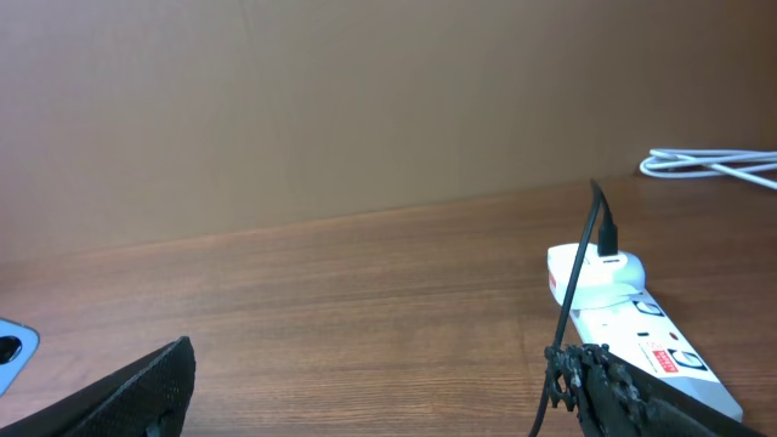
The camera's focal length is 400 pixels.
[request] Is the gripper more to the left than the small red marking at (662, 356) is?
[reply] yes
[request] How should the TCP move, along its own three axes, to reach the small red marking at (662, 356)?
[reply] right 18.7 cm, down 12.4 cm and forward 13.0 cm
